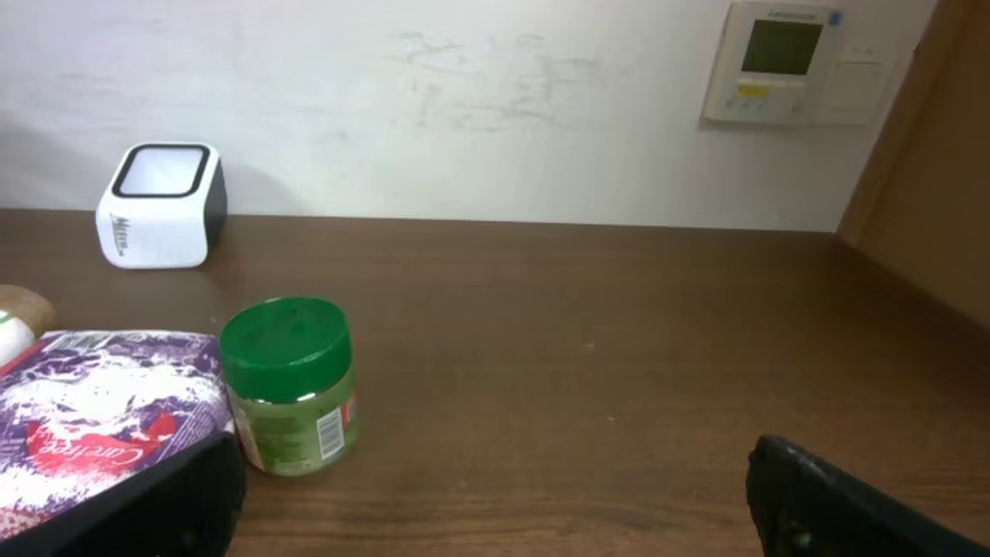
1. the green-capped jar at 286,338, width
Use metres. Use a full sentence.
The green-capped jar at 286,338 measures 0.063 m across.
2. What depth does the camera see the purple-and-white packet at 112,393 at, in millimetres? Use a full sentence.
Seen from the camera, the purple-and-white packet at 112,393 lies at a depth of 253 mm.
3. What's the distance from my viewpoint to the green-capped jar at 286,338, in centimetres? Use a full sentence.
The camera is separated from the green-capped jar at 286,338 by 26.7 cm.
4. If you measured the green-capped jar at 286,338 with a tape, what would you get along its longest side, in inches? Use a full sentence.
The span of the green-capped jar at 286,338 along its longest direction is 3.9 in.
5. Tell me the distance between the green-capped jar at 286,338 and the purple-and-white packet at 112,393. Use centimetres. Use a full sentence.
Taking depth into account, the green-capped jar at 286,338 and the purple-and-white packet at 112,393 are 9.0 cm apart.
